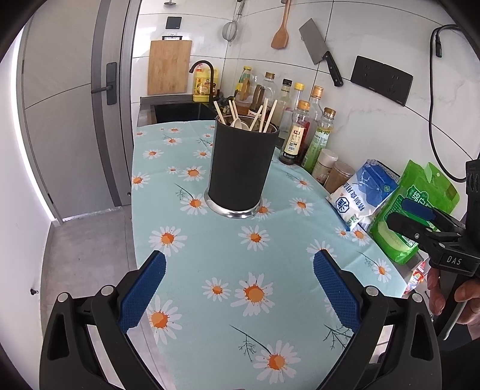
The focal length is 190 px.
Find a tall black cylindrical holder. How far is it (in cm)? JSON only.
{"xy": [242, 154], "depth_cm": 27.1}
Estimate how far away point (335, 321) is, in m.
0.211
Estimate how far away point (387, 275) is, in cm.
28.1
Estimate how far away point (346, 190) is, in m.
0.395
